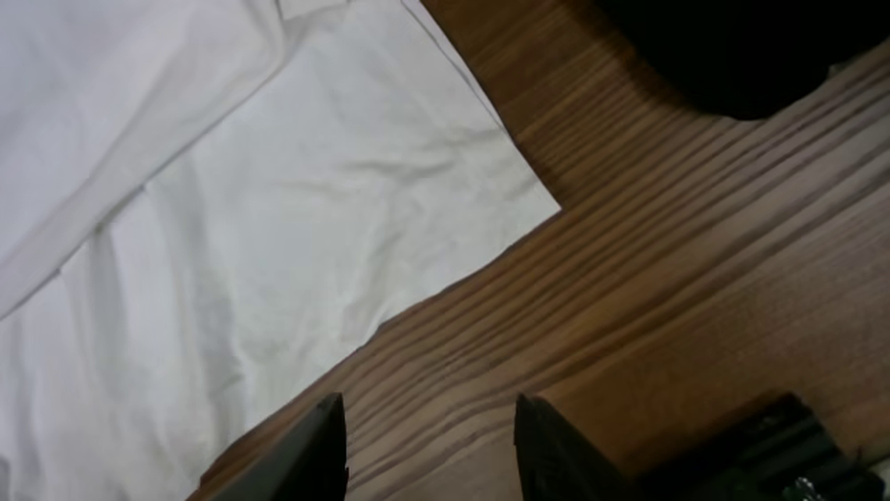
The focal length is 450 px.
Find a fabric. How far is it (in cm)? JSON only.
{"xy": [353, 192], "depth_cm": 25.8}
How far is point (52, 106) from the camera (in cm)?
25.8
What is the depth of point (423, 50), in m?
0.234
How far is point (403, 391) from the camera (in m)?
0.297
